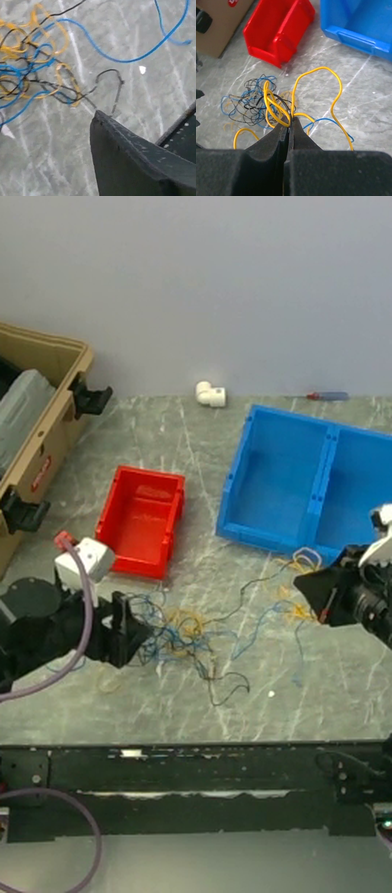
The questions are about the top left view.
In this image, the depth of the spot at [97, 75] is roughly 13.9 inches.
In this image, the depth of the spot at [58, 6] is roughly 13.6 inches.
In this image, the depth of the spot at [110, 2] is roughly 15.0 inches.
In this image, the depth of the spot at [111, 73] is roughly 14.3 inches.
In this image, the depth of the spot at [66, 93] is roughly 13.1 inches.
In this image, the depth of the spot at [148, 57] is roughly 15.5 inches.
